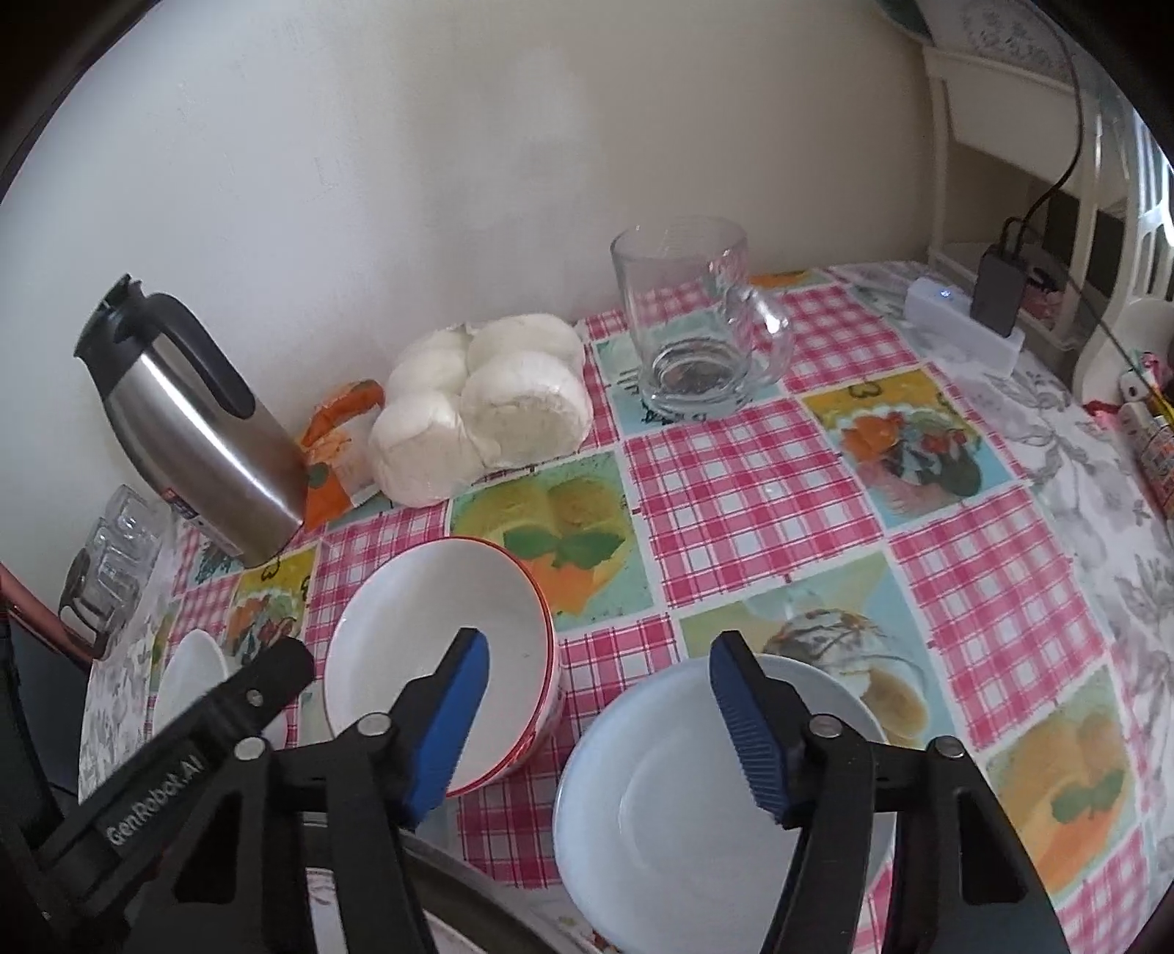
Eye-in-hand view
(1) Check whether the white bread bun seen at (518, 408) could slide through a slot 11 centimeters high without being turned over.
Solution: yes
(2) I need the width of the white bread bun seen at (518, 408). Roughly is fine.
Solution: 7 centimeters
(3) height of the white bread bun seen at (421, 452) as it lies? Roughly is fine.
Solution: 7 centimeters
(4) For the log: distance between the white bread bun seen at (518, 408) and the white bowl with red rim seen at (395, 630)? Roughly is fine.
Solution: 14 centimeters
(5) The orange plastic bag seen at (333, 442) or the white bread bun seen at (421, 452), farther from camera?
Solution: the orange plastic bag
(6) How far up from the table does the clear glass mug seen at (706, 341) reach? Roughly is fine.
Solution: 11 centimeters
